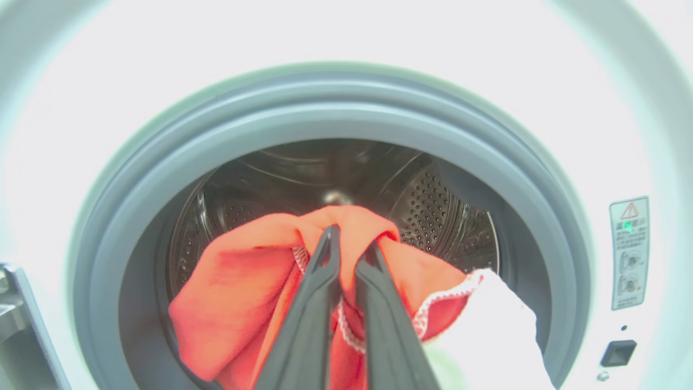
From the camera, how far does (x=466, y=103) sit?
0.129m

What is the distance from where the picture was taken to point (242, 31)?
0.375 ft

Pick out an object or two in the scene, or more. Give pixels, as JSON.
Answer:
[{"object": "red clothes", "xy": [232, 292]}]

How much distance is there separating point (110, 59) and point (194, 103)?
0.137 feet

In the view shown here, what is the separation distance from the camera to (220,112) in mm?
123

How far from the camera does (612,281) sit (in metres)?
0.165

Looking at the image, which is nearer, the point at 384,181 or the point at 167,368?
the point at 167,368

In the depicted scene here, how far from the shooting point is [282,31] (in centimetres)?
11.5

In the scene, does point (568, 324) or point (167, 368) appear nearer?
point (568, 324)

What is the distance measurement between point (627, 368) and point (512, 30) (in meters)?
0.256

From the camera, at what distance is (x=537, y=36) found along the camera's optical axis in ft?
0.385

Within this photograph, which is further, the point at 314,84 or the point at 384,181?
the point at 384,181

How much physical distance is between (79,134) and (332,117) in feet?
0.415

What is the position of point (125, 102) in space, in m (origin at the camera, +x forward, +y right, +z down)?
(0.121, -0.106, -0.052)

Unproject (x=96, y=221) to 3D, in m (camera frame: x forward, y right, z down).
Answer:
(0.135, -0.134, 0.006)

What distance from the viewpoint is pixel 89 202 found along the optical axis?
0.442 ft

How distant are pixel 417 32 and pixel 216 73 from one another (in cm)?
9.4

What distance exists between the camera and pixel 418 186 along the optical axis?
0.485 metres
